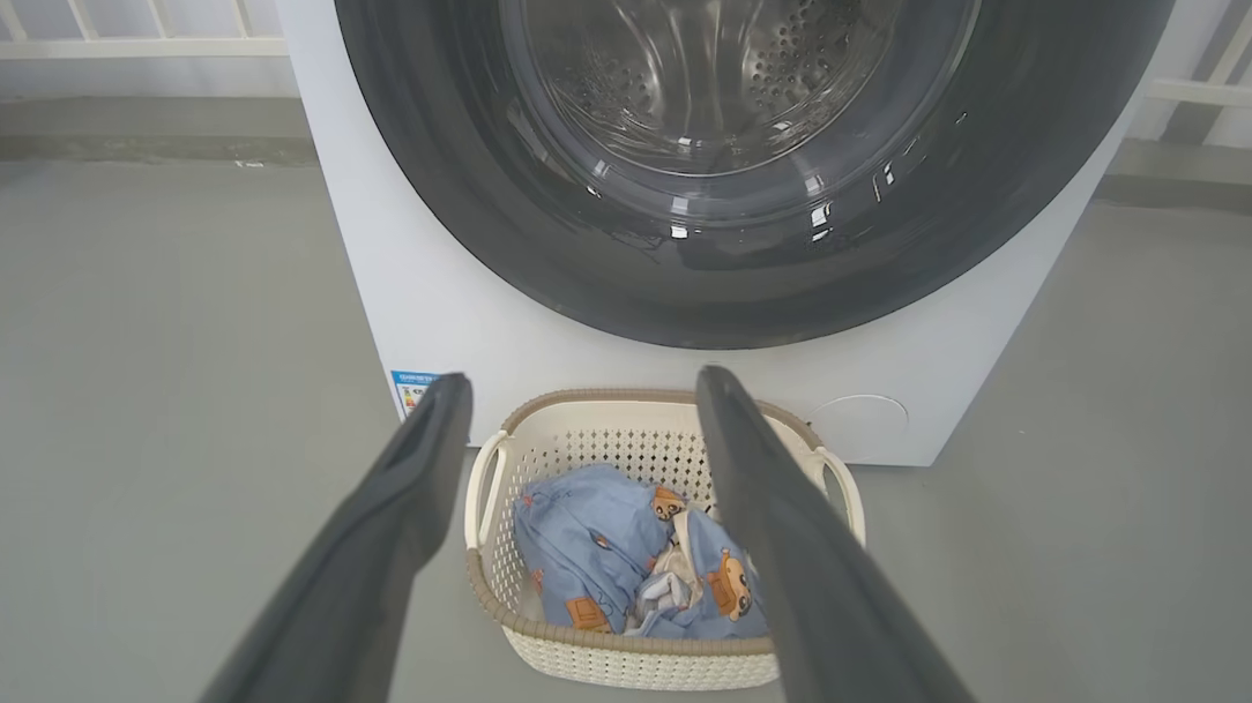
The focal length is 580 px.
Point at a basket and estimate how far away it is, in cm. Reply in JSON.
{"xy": [543, 633], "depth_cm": 36.6}
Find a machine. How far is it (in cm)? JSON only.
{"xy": [439, 298], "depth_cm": 49.9}
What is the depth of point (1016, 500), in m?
0.598
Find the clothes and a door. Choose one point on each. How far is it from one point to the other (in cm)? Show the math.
Clothes: at (579, 563), depth ≈ 46.9 cm
Door: at (439, 171), depth ≈ 39.3 cm
Offset across the image ≈ 32.0 cm
Depth offset = 46.9 - 39.3 = 7.6 cm
Distance = √(offset across the image² + depth offset²) = √(32.0² + 7.6²) = 32.9 cm
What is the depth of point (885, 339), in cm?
50.6
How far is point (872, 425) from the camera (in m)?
0.575
